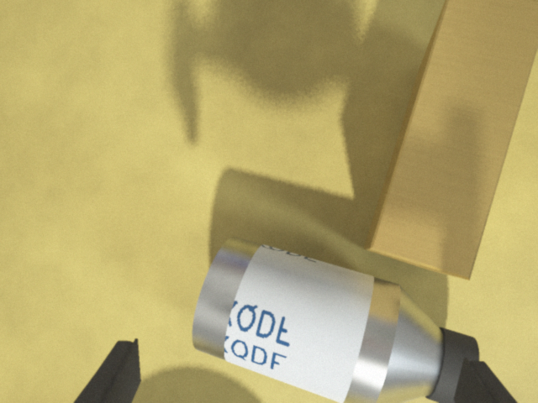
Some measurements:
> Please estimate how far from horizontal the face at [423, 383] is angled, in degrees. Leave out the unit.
39
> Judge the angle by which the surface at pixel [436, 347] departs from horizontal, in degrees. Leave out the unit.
46
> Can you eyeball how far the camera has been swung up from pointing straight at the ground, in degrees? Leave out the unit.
13
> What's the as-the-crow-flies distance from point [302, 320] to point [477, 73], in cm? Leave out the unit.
11.1
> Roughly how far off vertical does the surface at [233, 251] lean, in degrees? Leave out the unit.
37
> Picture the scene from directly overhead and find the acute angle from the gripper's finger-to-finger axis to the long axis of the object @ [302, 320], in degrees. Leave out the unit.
13
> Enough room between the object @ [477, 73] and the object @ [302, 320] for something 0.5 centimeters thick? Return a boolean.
true
